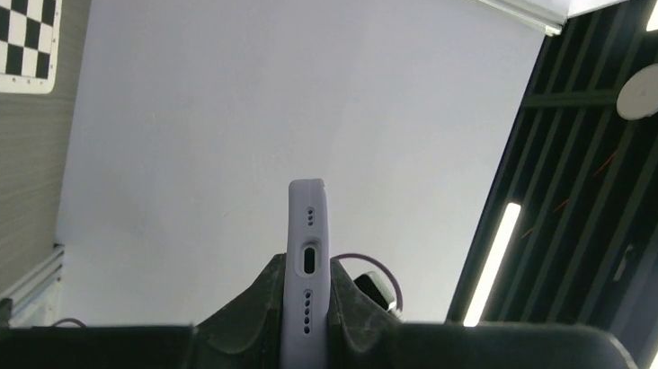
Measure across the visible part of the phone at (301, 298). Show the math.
Actual size ≈ 1.1 cm
Edges: (283, 298), (329, 299)
Apparent size = √((329 − 283)² + (299 − 298)²) = 46 px
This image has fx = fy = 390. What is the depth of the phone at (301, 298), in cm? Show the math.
Distance = focal length × actual size ÷ apparent size = 390 × 1.1 ÷ 46 = 9.3 cm
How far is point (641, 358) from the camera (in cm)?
156.6
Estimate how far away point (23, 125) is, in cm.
53.9
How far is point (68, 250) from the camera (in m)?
0.793
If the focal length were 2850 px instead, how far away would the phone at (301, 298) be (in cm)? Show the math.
Distance = focal length × actual size ÷ apparent size = 2850 × 1.1 ÷ 46 = 68.2 cm
